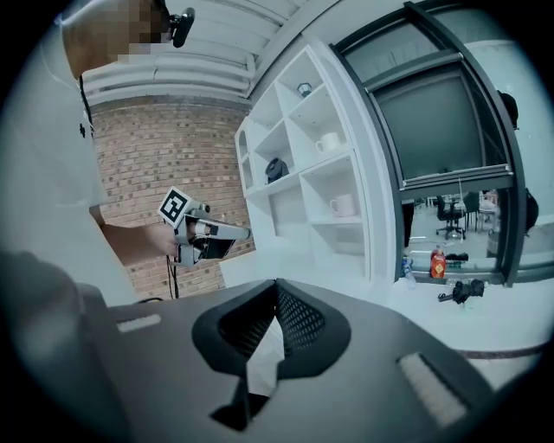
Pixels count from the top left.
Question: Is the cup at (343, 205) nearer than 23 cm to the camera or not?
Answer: No

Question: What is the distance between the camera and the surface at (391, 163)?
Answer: 67.7 cm

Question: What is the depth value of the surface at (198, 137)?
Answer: 106.7 cm

